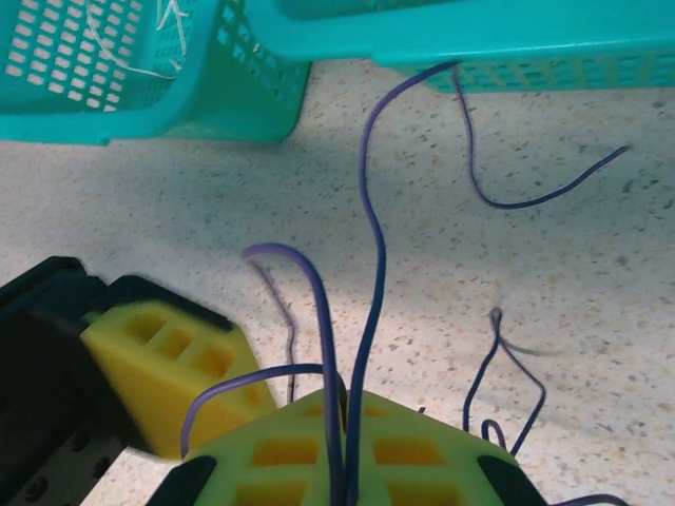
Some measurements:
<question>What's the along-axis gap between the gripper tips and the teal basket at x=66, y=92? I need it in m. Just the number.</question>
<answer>0.288</answer>
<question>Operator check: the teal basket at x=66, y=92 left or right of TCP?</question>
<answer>left</answer>
